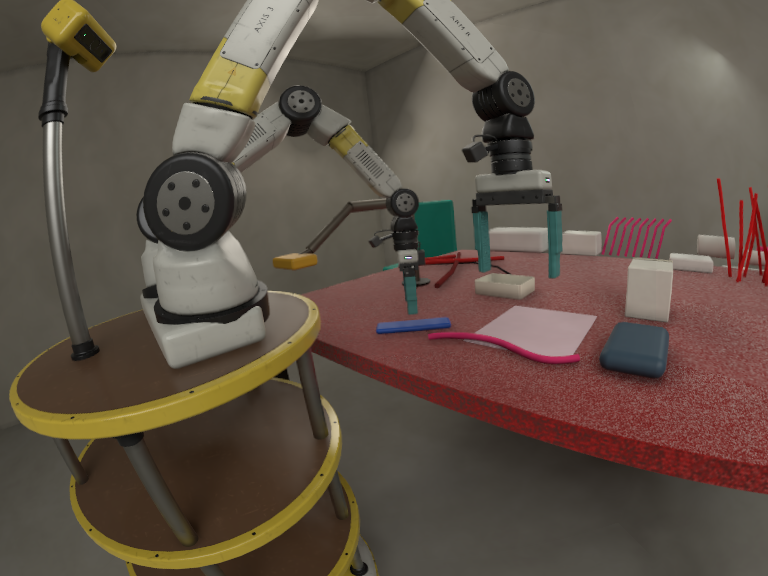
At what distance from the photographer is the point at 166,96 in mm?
2114

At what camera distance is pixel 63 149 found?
5.309ft

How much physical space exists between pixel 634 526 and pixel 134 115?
371.8cm

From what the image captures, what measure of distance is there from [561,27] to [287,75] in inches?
97.69

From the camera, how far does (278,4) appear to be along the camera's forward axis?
0.31 m

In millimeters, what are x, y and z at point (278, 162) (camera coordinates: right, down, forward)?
(-961, -1143, 2922)

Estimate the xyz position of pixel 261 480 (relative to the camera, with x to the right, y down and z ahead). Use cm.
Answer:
(-19.0, 29.9, 45.9)

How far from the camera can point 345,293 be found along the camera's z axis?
55.31 inches

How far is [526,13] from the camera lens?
2028 millimetres

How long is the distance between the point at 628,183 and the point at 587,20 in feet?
4.24

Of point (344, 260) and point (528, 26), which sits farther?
point (344, 260)

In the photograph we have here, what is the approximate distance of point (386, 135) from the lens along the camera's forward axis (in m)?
3.48

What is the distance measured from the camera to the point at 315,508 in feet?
2.13

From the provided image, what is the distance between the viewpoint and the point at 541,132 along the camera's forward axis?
2320 mm

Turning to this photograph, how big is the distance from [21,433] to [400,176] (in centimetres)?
415.8

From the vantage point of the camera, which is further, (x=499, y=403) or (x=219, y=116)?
(x=499, y=403)

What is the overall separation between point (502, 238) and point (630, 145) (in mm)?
1234

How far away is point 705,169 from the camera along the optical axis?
1.49 meters

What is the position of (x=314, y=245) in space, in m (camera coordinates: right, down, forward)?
(-0.217, -0.133, 1.065)

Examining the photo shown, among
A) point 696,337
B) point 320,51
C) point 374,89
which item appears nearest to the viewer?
point 696,337

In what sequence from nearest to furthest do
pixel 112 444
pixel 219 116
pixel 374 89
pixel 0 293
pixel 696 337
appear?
pixel 219 116 < pixel 112 444 < pixel 696 337 < pixel 0 293 < pixel 374 89

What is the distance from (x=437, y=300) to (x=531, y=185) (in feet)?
2.46
